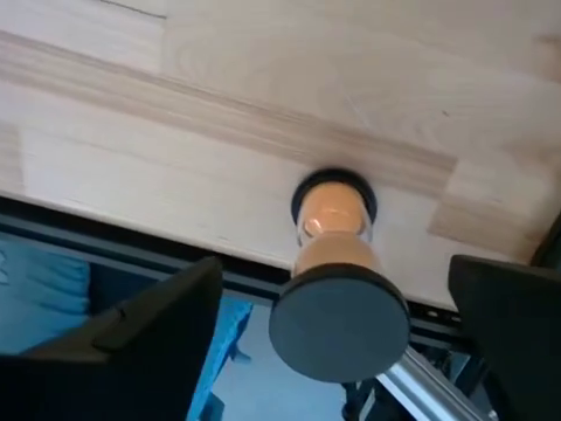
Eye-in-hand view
1. Determine the additional camera distance of point (x=96, y=292) over point (x=227, y=90). Use a full sentence.
How much farther point (x=96, y=292) is than point (x=227, y=90) from the camera: 42.6 cm.
2. delta depth point (x=82, y=267) vs point (x=188, y=391)? Use a full sentence.
Taking point (x=188, y=391) as the reference, point (x=82, y=267) is farther away by 50.3 cm.
3. Estimate, in the real 3D scene, the distance from point (x=459, y=35) to point (x=82, y=267). Use a full sentence.
The 3D distance between point (x=459, y=35) and point (x=82, y=267) comes to 59.0 cm.
4. Need the farther of point (x=206, y=193) and point (x=459, y=35) from the camera. Use a full sentence.
When point (x=206, y=193) and point (x=459, y=35) are compared by camera distance, the farther is point (x=206, y=193).
5. Point (x=489, y=85) is how far from the camera? Use a full sentence.
From the look of it, point (x=489, y=85) is 17.4 cm from the camera.
6. How far apart, point to point, are point (x=188, y=391) and point (x=206, y=193)? Use a full sentence.
The straight-line distance between point (x=188, y=391) and point (x=206, y=193) is 14.4 cm.
